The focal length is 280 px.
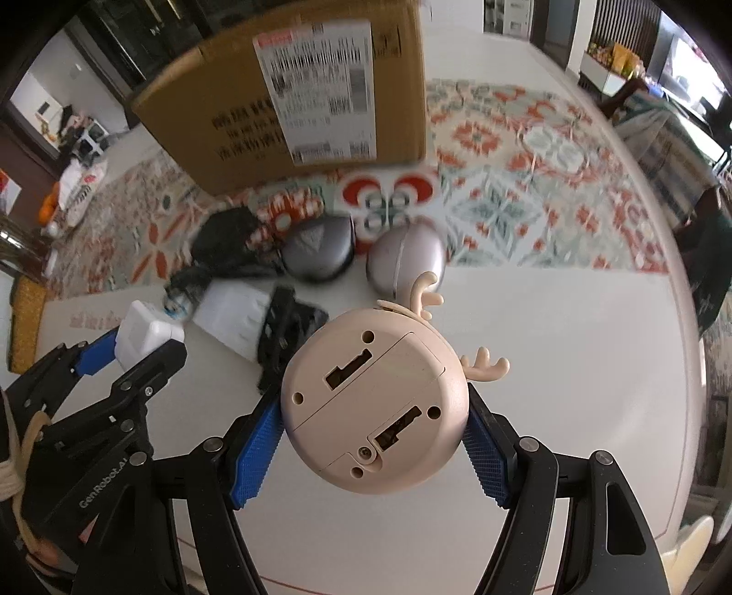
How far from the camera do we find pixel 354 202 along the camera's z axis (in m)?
0.224

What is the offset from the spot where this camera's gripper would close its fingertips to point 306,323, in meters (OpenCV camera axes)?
(-0.041, -0.031, 0.046)

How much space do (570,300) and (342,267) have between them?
17.0 centimetres

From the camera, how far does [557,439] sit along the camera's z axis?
0.148 meters

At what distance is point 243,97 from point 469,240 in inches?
7.99

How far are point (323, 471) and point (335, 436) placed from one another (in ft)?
0.048

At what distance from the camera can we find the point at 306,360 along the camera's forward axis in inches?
3.73

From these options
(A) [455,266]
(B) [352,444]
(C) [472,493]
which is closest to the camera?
(B) [352,444]

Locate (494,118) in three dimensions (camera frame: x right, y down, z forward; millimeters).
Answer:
(139, -221, 237)

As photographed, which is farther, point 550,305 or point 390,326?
point 550,305

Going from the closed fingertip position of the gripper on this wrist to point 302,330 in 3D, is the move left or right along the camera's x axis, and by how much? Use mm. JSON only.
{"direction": "left", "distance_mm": 42}

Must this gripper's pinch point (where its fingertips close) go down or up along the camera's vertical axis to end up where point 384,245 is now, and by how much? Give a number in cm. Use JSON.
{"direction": "up", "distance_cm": 8.2}

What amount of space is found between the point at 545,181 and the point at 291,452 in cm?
31.0

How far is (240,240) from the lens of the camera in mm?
219

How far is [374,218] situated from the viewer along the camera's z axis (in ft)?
0.711

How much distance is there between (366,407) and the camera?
0.288 feet

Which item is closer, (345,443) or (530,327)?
(345,443)

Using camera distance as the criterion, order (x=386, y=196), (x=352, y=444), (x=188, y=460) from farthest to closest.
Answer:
(x=386, y=196), (x=352, y=444), (x=188, y=460)

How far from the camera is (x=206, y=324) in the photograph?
0.197 metres

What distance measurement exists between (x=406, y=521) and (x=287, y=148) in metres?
0.297

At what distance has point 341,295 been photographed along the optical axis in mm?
201

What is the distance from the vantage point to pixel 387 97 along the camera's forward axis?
0.154 m

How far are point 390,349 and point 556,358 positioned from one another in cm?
14.4

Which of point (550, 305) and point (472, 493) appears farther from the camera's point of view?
point (550, 305)

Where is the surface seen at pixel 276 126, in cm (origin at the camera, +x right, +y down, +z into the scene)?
(-7.4, -14.8, 17.6)

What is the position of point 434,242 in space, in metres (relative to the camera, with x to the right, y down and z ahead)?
(0.041, -0.047, 0.173)

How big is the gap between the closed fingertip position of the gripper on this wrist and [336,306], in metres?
0.086
